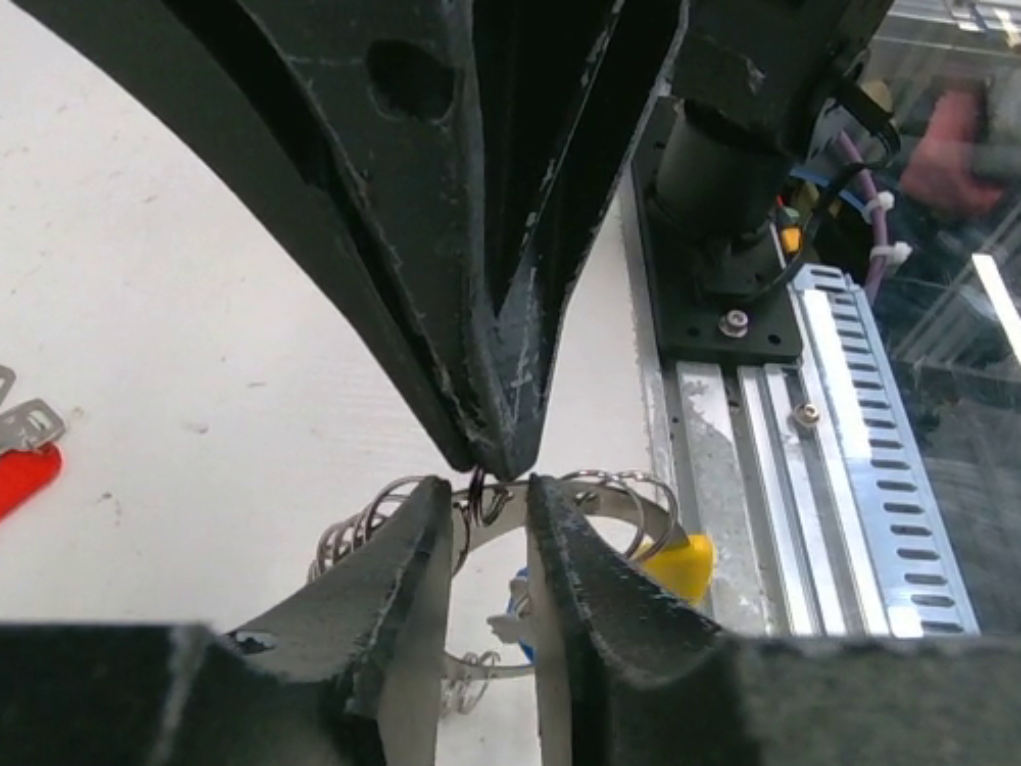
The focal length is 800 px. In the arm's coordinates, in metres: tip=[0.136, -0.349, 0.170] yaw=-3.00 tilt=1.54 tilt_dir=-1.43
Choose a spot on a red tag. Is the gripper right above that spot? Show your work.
Red tag: pixel (13, 479)
Going straight down, the gripper lands at: (493, 493)
Error right in the picture ≈ -0.167 m
Error up in the picture ≈ 0.077 m
Picture right, in the arm's axes = (cos(yaw), sin(yaw)) = (cos(-3.00), sin(-3.00)) = (-0.990, -0.141)
Picture up, in the arm's axes = (-sin(yaw), cos(yaw)) = (0.141, -0.990)
Move = error right × picture right + error up × picture up = -0.167 × (-0.990, -0.141) + 0.077 × (0.141, -0.990) = (0.176, -0.053) m
New position = tip + move = (0.136, -0.349) + (0.176, -0.053) = (0.312, -0.402) m
Distance to move = √(0.176² + (-0.053)²) = 0.184 m
Lined up (within 0.02 m)? 0.184 ≥ 0.02, so no
